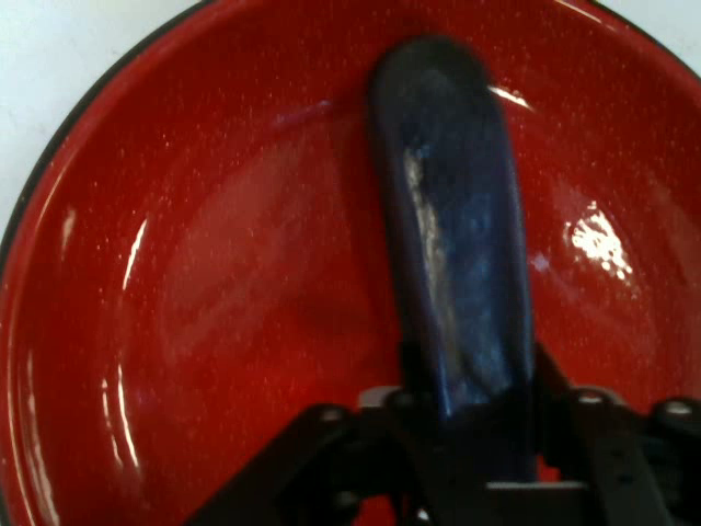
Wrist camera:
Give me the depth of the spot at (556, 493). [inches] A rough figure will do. 4 in
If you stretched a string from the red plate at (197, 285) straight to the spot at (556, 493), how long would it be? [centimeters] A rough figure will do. 13 cm
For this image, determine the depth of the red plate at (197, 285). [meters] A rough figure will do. 0.20 m
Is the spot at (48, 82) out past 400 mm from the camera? No
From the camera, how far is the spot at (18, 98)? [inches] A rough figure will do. 8 in
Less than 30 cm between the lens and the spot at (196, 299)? Yes
